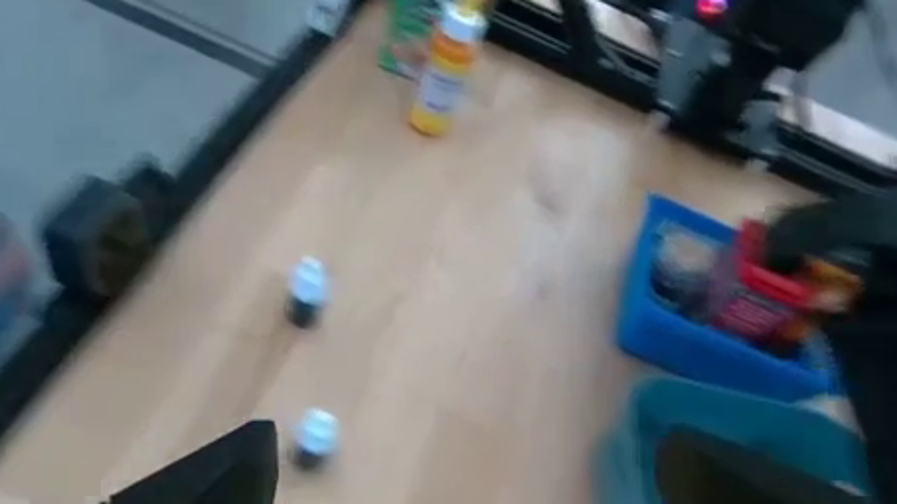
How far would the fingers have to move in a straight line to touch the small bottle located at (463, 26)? 416 mm
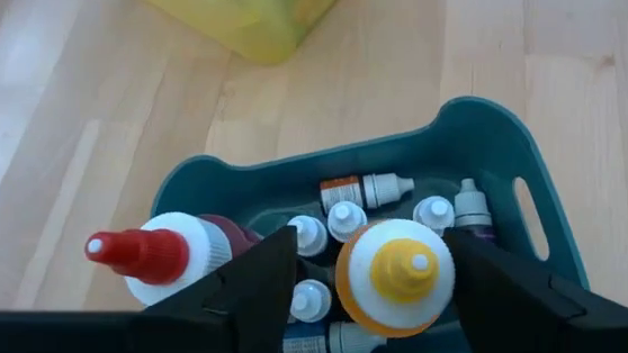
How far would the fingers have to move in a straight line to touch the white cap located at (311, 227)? 48 mm
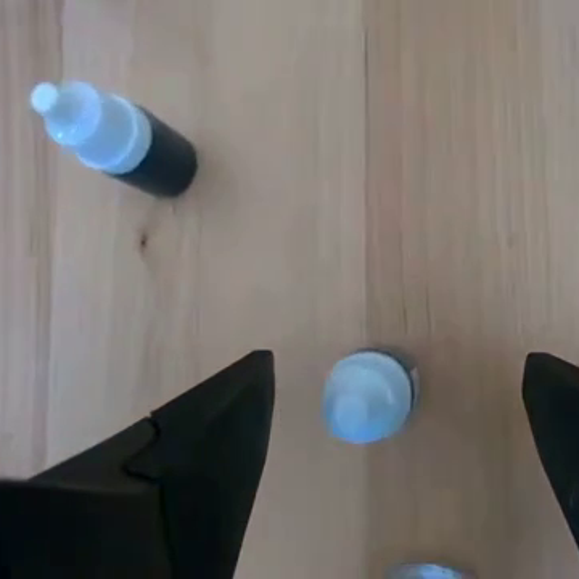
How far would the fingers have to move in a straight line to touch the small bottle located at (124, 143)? 82 mm
